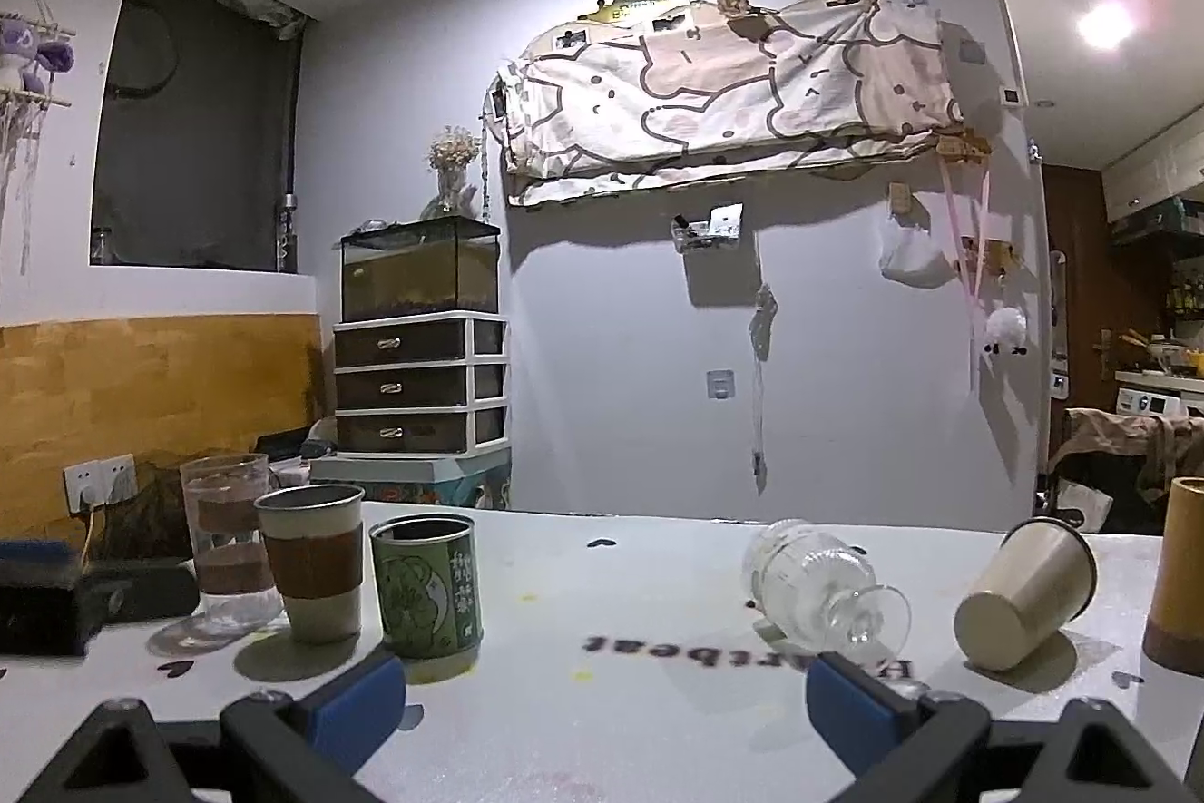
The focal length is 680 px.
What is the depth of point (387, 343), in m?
1.290
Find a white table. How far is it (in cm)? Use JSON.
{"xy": [598, 753], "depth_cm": 32.0}
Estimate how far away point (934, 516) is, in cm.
122.6
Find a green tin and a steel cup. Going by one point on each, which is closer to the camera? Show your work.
Green tin: at (425, 585), depth ≈ 42.0 cm
Steel cup: at (1024, 594), depth ≈ 34.9 cm
Depths: 34.9 < 42.0
Closer: steel cup
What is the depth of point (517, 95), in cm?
128.3
